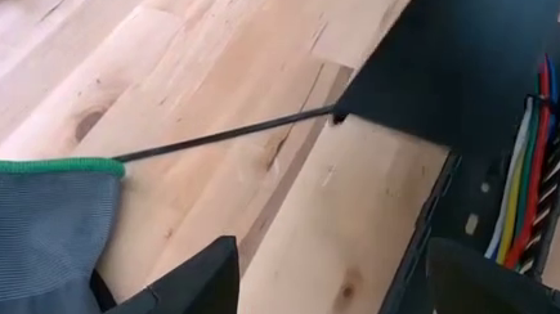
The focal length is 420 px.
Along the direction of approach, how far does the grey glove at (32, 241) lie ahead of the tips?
about 3.2 in
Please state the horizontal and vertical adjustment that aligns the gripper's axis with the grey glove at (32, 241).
5.5 in left / 1.5 in down
